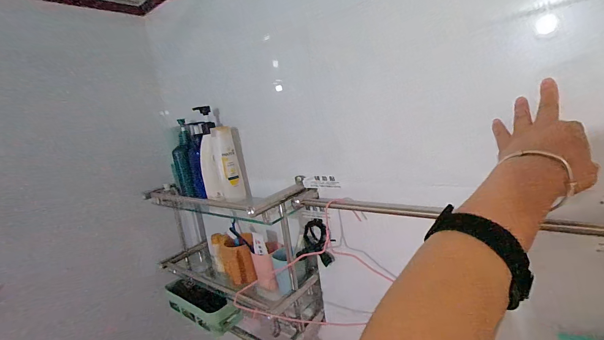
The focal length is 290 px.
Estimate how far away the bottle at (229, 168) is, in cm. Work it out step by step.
Edges: (220, 126), (237, 200)
Real size ≈ 17.9 cm
Apparent size = √((237 - 220)² + (200 - 126)²) = 76 px
Depth = focal length × real size / apparent size = 290 × 17.9 / 76 = 68.3 cm
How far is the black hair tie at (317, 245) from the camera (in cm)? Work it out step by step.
Edges: (315, 218), (303, 254)
Real size ≈ 8.3 cm
Apparent size = √((315 - 303)² + (254 - 218)²) = 38 px
Depth = focal length × real size / apparent size = 290 × 8.3 / 38 = 63.3 cm
